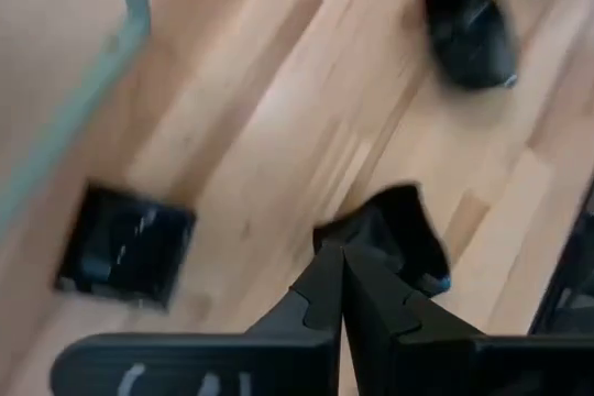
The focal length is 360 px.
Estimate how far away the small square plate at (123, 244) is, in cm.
20.1
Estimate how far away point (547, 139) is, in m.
0.336
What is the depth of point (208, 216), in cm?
22.9
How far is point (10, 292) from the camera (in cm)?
19.3
